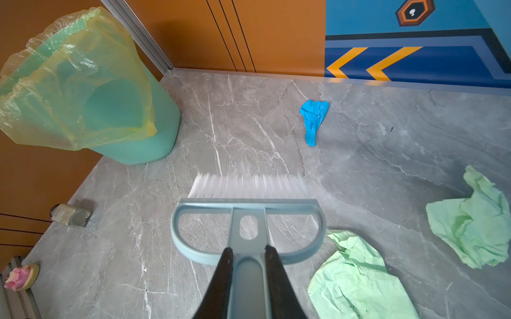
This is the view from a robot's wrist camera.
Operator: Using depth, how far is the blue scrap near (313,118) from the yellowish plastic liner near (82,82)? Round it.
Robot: Around 39cm.
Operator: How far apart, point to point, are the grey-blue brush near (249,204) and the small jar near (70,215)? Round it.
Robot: Around 56cm.
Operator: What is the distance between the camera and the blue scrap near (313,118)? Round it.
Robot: Around 37cm.
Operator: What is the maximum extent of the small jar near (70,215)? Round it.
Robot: Around 11cm.
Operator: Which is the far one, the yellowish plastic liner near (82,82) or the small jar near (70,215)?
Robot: The small jar.
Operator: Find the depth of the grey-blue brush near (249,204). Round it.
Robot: Around 12cm.
